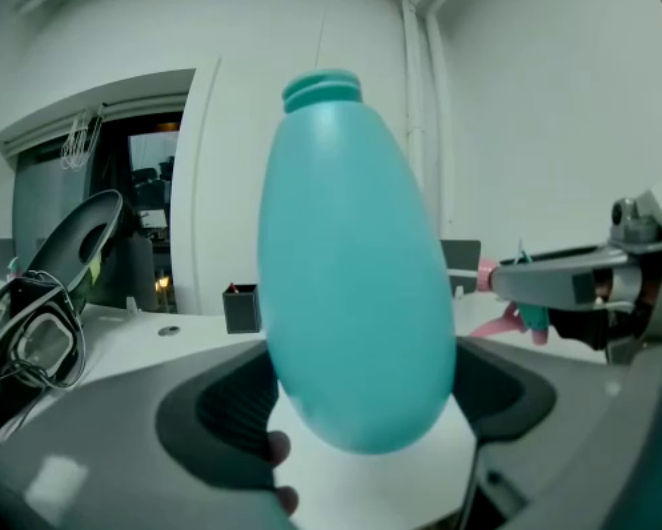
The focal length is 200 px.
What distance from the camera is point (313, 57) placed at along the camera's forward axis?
0.66 meters

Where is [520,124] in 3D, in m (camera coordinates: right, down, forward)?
(0.780, -0.574, 0.492)

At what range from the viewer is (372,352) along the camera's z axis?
51 millimetres

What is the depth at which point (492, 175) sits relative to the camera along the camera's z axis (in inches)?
26.70

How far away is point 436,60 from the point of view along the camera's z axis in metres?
0.71

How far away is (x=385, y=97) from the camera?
773mm

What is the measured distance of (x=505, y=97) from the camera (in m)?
0.51

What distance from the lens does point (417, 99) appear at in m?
0.72

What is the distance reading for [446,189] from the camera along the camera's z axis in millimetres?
861

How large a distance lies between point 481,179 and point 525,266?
0.94 m

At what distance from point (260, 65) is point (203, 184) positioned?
1.938 feet

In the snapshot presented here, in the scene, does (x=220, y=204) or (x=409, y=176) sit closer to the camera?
(x=409, y=176)

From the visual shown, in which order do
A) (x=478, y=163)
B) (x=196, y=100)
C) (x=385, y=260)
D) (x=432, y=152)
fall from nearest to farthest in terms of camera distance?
1. (x=385, y=260)
2. (x=196, y=100)
3. (x=478, y=163)
4. (x=432, y=152)

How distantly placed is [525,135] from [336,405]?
1056 millimetres

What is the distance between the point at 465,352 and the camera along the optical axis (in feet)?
0.20

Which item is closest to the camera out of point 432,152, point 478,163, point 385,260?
point 385,260

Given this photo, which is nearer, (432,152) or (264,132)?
(264,132)

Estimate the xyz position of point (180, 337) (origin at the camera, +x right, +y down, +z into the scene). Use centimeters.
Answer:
(-39.8, 19.8, 47.1)

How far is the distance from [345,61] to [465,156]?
0.78m

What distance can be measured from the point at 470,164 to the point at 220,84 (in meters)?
1.23

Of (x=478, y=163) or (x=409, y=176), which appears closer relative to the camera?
(x=409, y=176)

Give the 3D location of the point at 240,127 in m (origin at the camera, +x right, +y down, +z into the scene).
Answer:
(-0.388, -0.548, 0.684)

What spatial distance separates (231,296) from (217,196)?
45.7 cm
